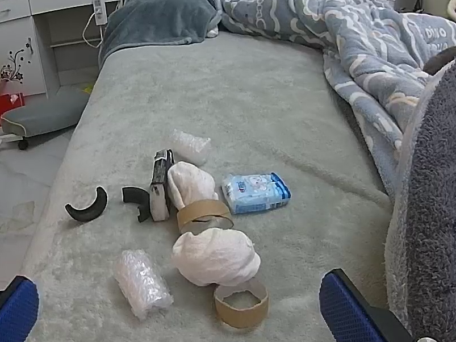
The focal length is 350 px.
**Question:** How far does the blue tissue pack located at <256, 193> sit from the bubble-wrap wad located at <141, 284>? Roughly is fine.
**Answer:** 18 cm

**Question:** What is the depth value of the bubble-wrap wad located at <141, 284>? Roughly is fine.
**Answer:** 29 cm

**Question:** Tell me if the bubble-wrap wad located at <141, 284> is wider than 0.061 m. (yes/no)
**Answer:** No

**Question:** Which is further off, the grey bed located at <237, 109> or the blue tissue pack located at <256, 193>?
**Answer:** The grey bed

